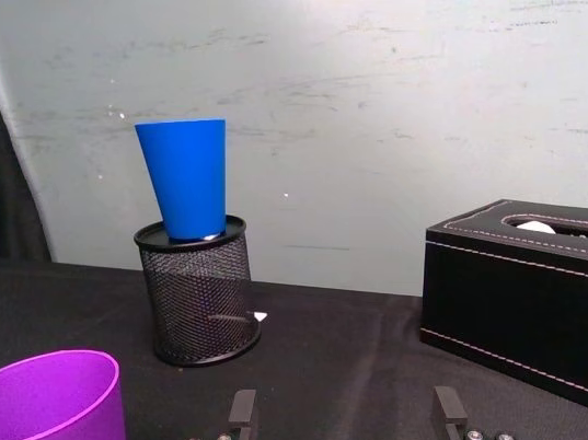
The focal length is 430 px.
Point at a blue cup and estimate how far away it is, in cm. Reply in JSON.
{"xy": [184, 150], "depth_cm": 28.8}
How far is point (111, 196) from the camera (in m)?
0.885
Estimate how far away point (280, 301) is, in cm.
43.6
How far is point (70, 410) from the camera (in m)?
0.206
